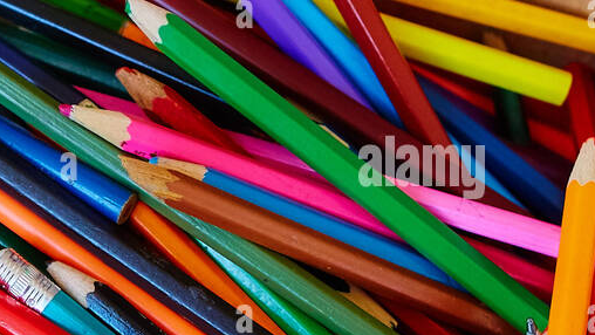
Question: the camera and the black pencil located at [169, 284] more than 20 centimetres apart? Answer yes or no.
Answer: Yes.

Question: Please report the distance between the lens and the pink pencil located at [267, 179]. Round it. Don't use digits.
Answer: Thirty-two centimetres.

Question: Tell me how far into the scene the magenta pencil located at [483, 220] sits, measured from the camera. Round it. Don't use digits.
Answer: Thirty-one centimetres.

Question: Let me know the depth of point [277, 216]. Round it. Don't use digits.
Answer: Thirty-one centimetres.

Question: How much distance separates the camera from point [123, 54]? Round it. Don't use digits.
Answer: Thirty-three centimetres.

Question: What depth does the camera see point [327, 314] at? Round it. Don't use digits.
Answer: Thirty-one centimetres.

